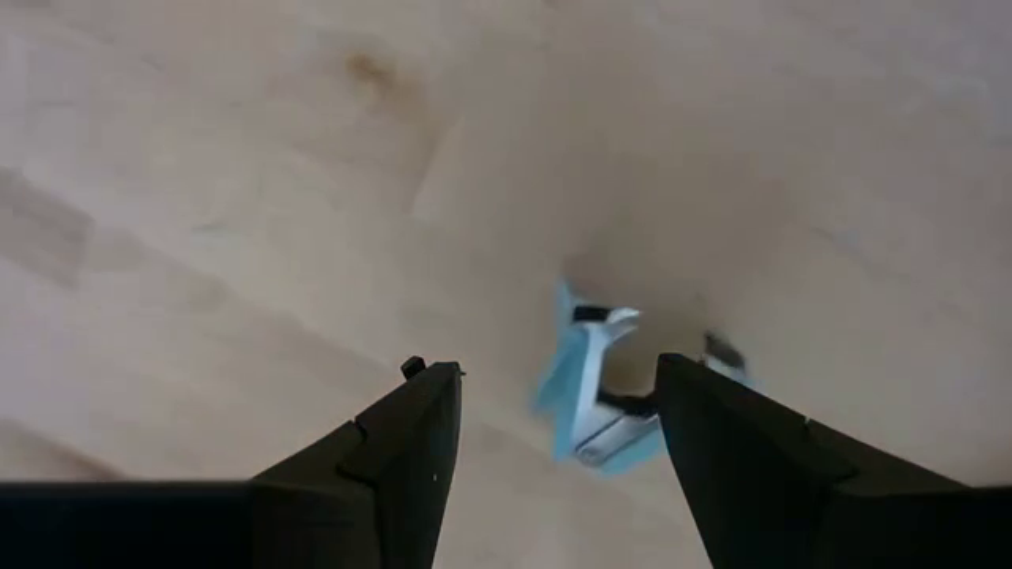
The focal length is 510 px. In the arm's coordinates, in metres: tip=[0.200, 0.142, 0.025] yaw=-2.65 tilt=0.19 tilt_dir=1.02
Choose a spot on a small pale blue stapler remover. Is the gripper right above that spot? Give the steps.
Small pale blue stapler remover: at (593, 394)
Going straight down, the gripper lands at: (566, 313)
Gap right in the picture ≈ 0.009 m
Gap up in the picture ≈ -0.019 m
Picture right, in the arm's axes = (cos(yaw), sin(yaw)) = (cos(-2.65), sin(-2.65)) = (-0.882, -0.472)
Picture up, in the arm's axes = (-sin(yaw), cos(yaw)) = (0.472, -0.882)
Move = gap right × picture right + gap up × picture up = 0.009 × (-0.882, -0.472) + (-0.019) × (0.472, -0.882) = (-0.017, 0.013) m
Goal = tip + move = (0.200, 0.142) + (-0.017, 0.013) = (0.183, 0.155) m
Length of the move = √((-0.017)² + 0.013²) = 0.021 m
Lined up (within 0.02 m)? 0.021 ≥ 0.02, so no
